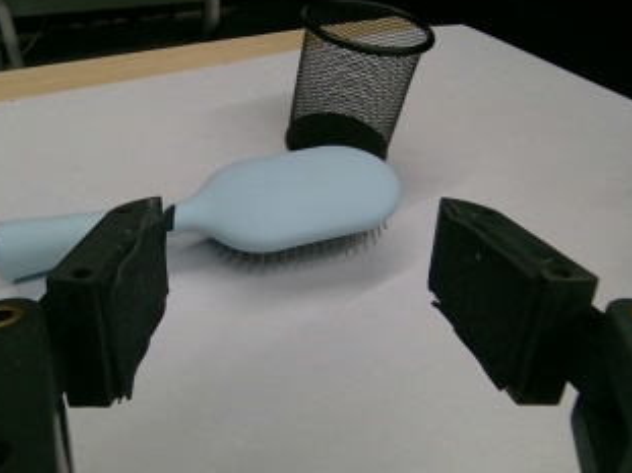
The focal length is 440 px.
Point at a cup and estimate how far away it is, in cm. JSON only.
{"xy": [336, 94], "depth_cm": 29.2}
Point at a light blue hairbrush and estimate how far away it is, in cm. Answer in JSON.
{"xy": [305, 199], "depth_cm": 24.3}
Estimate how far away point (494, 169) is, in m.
0.365
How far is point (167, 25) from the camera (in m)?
2.116
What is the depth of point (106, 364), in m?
0.075
